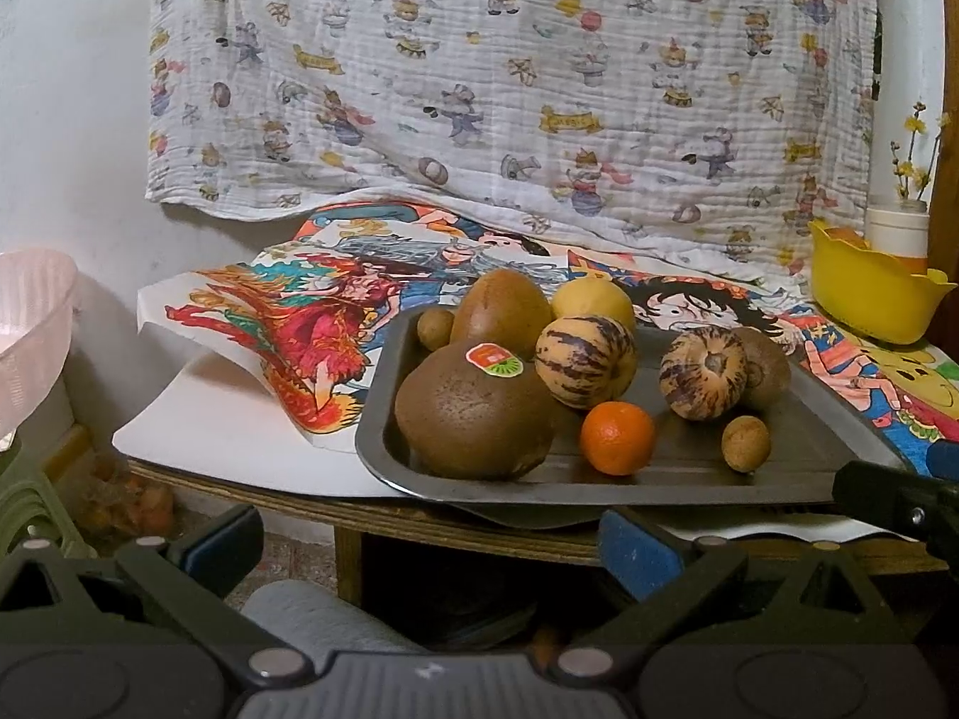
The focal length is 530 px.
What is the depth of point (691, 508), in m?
0.178
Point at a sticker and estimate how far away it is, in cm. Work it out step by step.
Pixel: (487, 355)
Edges: (473, 346), (517, 374)
Span in the image = √((517 − 473)² + (374 − 346)²) = 52 px
Real span ≈ 2.0 cm
Distance from the camera = focal length × real span / span in the image = 530 × 2.0 / 52 = 20.4 cm
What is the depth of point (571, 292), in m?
0.305
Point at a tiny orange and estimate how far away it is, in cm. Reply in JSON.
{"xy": [617, 432], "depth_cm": 20.5}
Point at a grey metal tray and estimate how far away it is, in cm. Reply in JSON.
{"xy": [818, 432], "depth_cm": 26.2}
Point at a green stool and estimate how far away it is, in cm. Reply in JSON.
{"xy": [10, 503], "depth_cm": 57.6}
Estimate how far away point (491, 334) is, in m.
0.279
